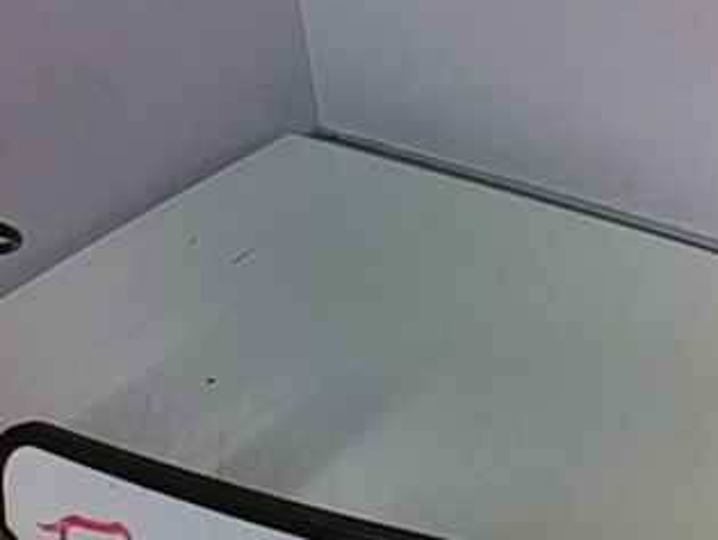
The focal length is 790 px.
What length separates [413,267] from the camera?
0.589 m

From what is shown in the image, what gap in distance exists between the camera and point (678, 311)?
491 millimetres

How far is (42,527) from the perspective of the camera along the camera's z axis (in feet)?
0.600

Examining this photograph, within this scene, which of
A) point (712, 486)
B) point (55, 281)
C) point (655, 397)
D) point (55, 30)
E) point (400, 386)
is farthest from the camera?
point (55, 281)

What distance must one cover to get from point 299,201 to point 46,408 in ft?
0.979

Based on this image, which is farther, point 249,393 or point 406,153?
point 406,153

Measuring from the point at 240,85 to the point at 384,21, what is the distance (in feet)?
0.520

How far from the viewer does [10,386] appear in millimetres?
541

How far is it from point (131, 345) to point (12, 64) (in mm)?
255

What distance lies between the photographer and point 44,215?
662 millimetres

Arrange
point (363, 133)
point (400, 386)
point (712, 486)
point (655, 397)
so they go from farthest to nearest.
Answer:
1. point (363, 133)
2. point (400, 386)
3. point (655, 397)
4. point (712, 486)

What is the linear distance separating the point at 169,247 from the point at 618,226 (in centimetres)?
37.7

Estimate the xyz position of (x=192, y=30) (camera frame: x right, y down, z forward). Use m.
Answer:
(-0.160, -0.221, 0.706)

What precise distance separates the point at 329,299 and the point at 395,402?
0.124 metres

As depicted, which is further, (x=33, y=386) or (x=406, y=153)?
(x=406, y=153)

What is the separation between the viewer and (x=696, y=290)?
0.504m

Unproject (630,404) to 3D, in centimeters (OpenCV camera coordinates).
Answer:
(15.6, 7.9, 43.3)

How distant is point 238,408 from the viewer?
48.7 cm

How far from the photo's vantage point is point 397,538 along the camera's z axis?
143mm

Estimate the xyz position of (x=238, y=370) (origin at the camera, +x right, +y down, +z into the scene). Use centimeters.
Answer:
(-8.1, 6.7, 52.1)

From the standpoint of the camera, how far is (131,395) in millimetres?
514

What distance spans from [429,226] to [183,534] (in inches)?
19.30

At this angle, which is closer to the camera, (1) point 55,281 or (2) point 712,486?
(2) point 712,486
